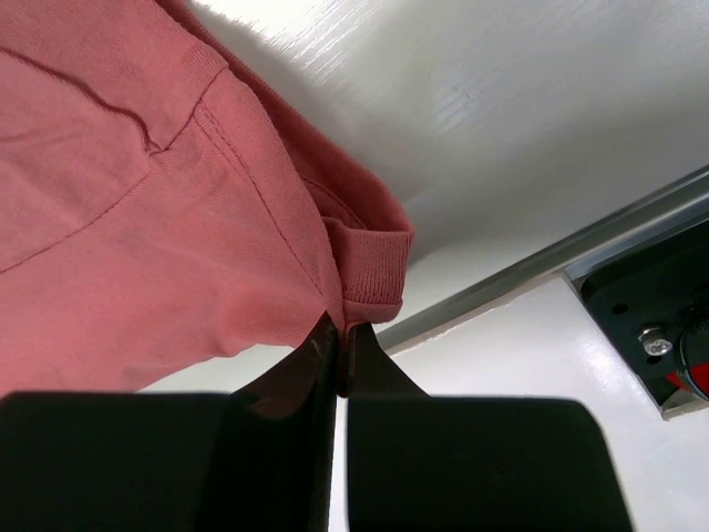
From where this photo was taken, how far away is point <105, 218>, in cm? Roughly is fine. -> 16 centimeters
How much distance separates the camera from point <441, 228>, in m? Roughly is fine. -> 0.17 meters
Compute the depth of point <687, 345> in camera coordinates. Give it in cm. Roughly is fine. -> 18 centimeters
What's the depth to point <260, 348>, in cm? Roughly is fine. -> 21 centimeters
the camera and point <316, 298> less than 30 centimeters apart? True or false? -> true
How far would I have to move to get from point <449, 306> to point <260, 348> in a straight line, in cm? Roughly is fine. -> 9 centimeters
